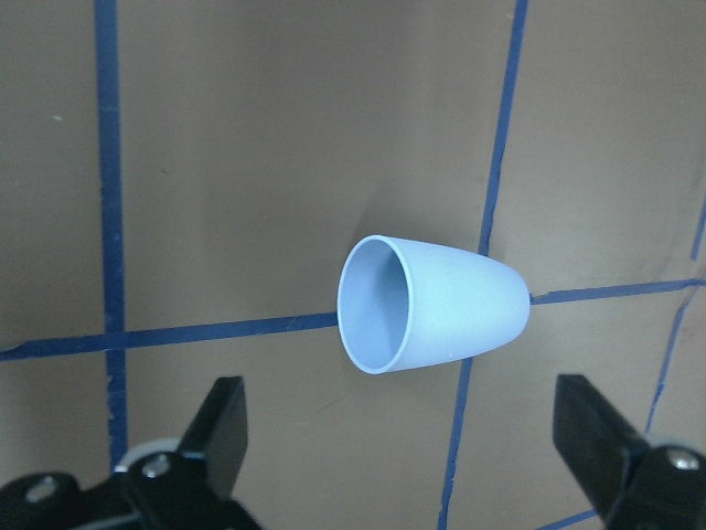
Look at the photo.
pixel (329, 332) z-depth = 34 cm
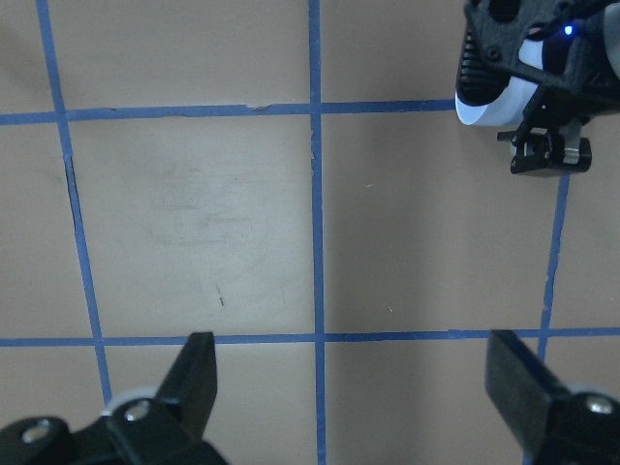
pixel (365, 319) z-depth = 48 cm
